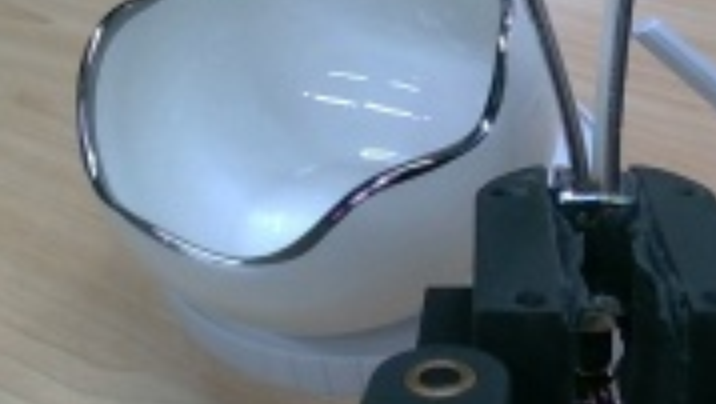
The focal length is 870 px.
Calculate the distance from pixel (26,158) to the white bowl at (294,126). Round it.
Looks like 0.13 metres.
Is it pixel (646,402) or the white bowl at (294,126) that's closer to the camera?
Pixel (646,402) sits closer.
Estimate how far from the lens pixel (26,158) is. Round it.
Looks like 0.38 metres.
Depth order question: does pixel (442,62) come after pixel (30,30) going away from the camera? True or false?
False.
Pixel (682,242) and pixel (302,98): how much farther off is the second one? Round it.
Around 0.22 metres, I think.
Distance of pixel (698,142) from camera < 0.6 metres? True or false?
True.
